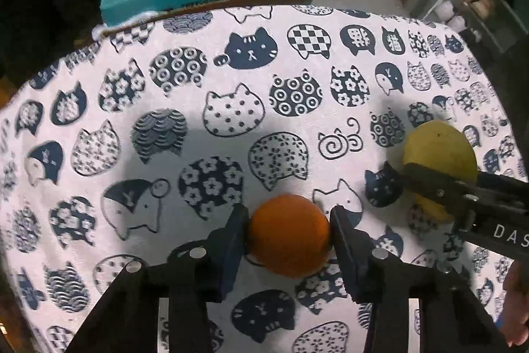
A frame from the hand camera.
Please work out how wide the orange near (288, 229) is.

4.0 centimetres

